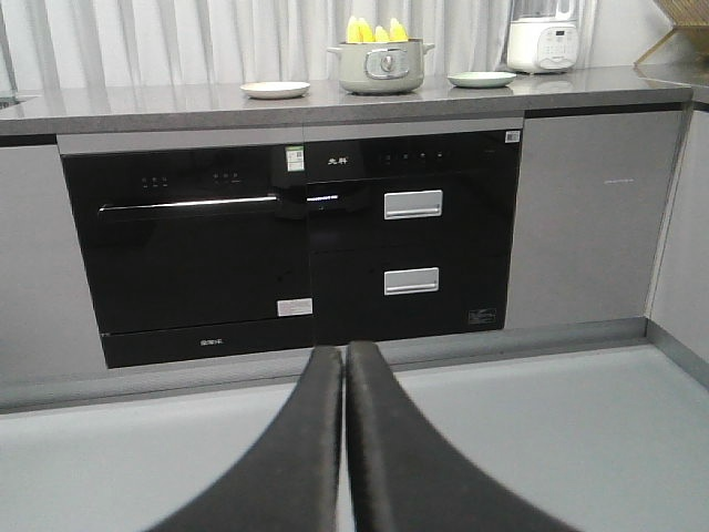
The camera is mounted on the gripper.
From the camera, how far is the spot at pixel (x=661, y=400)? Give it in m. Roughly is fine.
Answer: 1.55 m
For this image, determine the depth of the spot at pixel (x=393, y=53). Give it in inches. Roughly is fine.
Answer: 57 in
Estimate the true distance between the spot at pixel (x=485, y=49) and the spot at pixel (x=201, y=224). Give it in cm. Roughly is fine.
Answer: 124 cm
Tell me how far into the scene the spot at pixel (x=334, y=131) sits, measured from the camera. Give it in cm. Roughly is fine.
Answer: 141 cm
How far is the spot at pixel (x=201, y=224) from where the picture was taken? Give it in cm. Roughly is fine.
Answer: 145 cm
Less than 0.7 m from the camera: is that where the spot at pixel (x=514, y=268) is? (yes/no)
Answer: No
